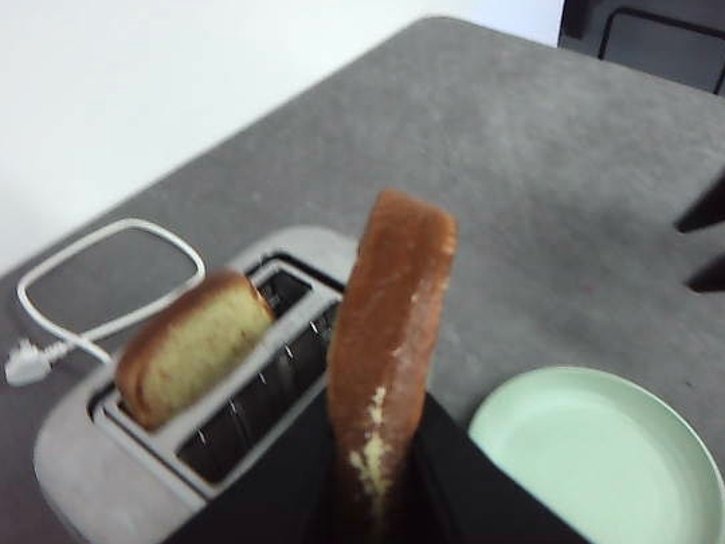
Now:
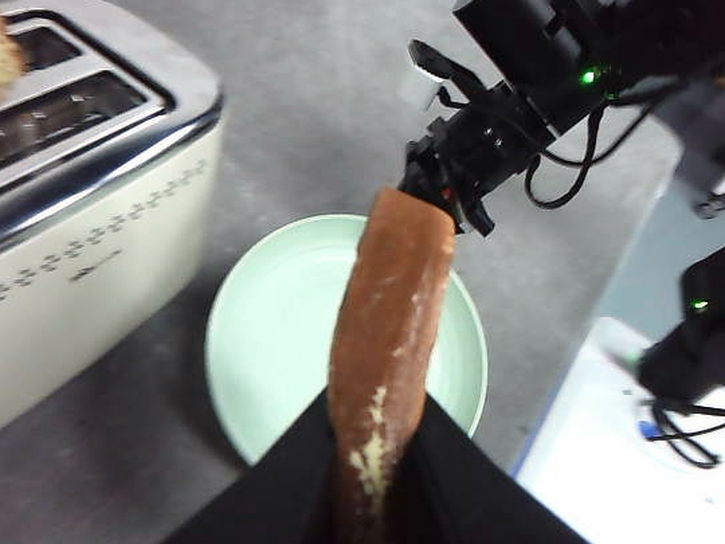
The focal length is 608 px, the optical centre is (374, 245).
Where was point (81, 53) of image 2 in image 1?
[310, 287]
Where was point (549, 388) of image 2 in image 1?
out of view
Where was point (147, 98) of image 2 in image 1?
hidden
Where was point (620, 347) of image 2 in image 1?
out of view
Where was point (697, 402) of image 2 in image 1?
out of view
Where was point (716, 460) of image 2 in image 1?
out of view
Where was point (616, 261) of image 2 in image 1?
out of view
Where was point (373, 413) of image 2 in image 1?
moved
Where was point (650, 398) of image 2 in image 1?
out of view
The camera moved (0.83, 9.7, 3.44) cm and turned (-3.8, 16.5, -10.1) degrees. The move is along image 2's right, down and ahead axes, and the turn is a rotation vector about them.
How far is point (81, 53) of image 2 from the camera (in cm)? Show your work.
Match in image 1: (310, 287)
Lens distortion: small
Without the rotation = (310, 287) rotated by (3.8, -16.5, 10.1) degrees = (120, 219)
Disparity in y = 219 - 53 = 166 px
Pixels from centre = 219 - 245 = -26 px
Depth = (focal length * move down - pixels from centre * move ahead) / disparity = (608 * 9.7 - (-26) * 3.44) / 166 = (5897.6 - (-89.44)) / 166 = 5987.04 / 166 = 36.1 cm
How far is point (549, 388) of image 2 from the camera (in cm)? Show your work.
Match in image 1: out of view, so can't triangulate
Depth by eye ≈ 54.1 cm
